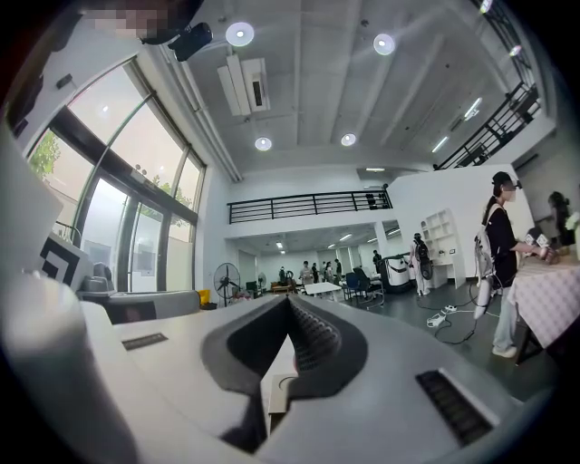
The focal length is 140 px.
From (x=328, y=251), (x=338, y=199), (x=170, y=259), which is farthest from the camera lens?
(x=328, y=251)

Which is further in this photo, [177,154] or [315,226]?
[315,226]

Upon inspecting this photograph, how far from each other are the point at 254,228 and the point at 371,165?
16.860ft

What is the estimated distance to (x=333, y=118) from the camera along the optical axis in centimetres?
393.5

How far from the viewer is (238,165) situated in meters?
5.014

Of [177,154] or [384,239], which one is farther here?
[384,239]

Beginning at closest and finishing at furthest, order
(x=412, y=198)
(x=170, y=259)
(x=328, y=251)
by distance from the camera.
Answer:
1. (x=170, y=259)
2. (x=412, y=198)
3. (x=328, y=251)

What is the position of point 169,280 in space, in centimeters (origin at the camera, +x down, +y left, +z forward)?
(103.3, 240.4, 209.1)

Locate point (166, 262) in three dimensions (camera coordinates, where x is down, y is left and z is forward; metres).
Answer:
(0.622, 2.296, 1.962)

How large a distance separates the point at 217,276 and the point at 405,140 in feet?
27.319

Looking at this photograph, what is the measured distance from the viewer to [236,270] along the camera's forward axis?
2.926 m

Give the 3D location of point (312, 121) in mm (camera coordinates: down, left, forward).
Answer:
(-3816, -773, 4096)

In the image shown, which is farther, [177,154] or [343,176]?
[343,176]

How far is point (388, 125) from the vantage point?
3872mm

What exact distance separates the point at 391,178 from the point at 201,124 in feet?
26.111

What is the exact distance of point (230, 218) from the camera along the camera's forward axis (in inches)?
176.20

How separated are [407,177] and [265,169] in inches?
191.83

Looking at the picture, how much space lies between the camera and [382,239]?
3.925 metres

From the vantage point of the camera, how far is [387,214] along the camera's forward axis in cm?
409.5

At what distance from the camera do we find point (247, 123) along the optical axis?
3.788m

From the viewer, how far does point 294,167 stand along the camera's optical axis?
4869 millimetres

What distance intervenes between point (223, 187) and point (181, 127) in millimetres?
2239

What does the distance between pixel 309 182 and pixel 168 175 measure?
13.796 feet
